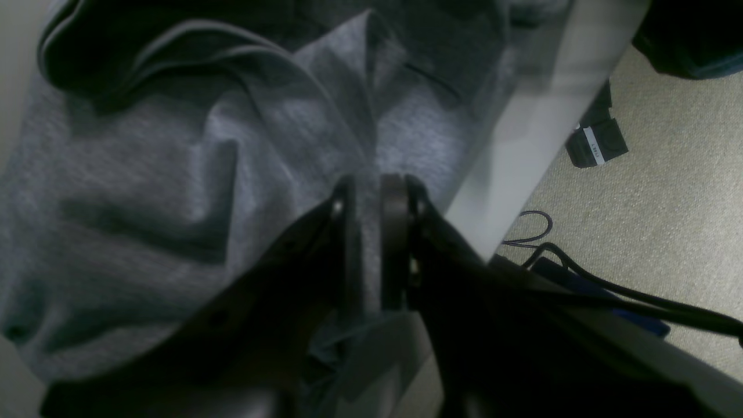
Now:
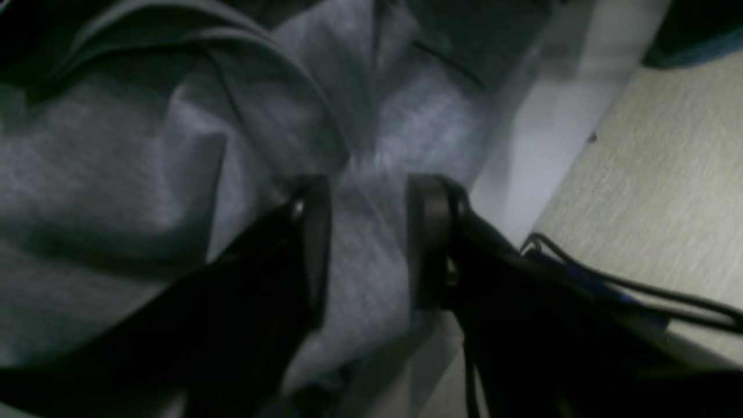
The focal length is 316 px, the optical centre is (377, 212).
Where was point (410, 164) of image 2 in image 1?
[404, 169]
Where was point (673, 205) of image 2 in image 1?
[713, 221]
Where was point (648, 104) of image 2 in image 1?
[681, 115]
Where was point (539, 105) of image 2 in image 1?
[516, 117]
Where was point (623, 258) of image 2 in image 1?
[659, 275]
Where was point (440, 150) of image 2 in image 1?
[425, 157]
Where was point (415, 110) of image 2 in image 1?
[403, 123]
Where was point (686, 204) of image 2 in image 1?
[728, 219]
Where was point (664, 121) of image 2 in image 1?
[700, 132]
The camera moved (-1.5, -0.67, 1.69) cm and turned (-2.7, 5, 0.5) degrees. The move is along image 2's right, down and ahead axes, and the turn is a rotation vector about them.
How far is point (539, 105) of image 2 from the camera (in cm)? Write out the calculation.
Same point in image 1: (516, 117)
Lens distortion: small
With the camera's turn undone = (516, 117) rotated by (2.7, -5, -0.5) degrees = (485, 103)
Parallax in x = 485 - 539 = -54 px
Pixels from centre = 485 - 377 = 108 px
Depth = (focal length * move right - pixels from centre * move ahead) / parallax = (316 * (-1.5) - 108 * 1.69) / (-54) = (-474 - 182.52) / (-54) = -656.52 / (-54) = 12.2 cm
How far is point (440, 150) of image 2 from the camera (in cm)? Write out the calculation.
Same point in image 1: (425, 157)
Lens distortion: small
With the camera's turn undone = (425, 157) rotated by (2.7, -5, -0.5) degrees = (397, 142)
Parallax in x = 397 - 440 = -43 px
Pixels from centre = 397 - 377 = 20 px
Depth = (focal length * move right - pixels from centre * move ahead) / parallax = (316 * (-1.5) - 20 * 1.69) / (-43) = (-474 - 33.8) / (-43) = -507.8 / (-43) = 11.8 cm
